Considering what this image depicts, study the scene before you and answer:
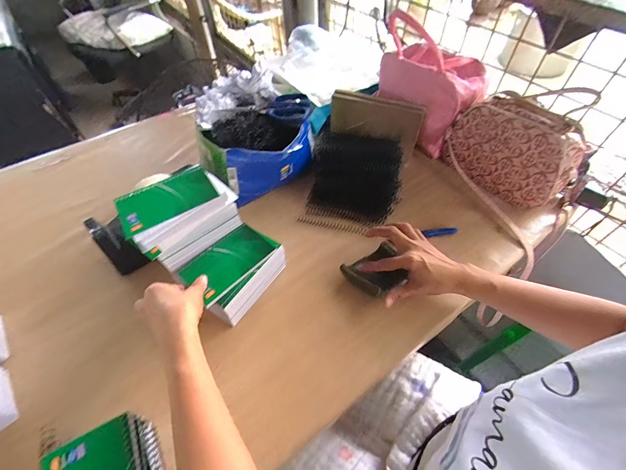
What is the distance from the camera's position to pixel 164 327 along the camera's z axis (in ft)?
1.089

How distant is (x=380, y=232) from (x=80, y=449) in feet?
1.460

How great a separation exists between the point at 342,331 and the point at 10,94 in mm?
2305

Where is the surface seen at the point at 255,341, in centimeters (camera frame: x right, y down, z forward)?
(-8.6, 15.9, 45.2)

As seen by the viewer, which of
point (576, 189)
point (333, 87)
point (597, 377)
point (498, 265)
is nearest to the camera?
point (597, 377)

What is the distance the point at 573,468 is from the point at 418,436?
358 millimetres

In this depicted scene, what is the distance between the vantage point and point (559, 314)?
1.292ft

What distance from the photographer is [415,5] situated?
2.377 ft

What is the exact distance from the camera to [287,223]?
1.904ft

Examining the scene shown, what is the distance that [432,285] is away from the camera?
44.3 centimetres

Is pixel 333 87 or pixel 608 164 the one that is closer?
pixel 608 164

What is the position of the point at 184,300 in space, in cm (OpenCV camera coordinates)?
(-15.0, 7.6, 35.3)

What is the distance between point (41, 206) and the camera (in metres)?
0.666

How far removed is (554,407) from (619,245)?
61.5 cm

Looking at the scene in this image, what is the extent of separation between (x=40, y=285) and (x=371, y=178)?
61.8cm

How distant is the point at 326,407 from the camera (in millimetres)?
410

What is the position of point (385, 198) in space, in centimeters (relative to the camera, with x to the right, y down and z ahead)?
(14.3, -7.1, 59.3)

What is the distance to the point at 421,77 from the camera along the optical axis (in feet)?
2.047

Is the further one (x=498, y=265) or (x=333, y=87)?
(x=333, y=87)

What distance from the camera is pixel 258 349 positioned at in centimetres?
44.6

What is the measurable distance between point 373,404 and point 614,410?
409mm

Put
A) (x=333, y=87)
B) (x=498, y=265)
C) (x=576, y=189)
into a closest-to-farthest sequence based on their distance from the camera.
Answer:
1. (x=498, y=265)
2. (x=576, y=189)
3. (x=333, y=87)

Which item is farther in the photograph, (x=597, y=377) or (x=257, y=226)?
(x=257, y=226)
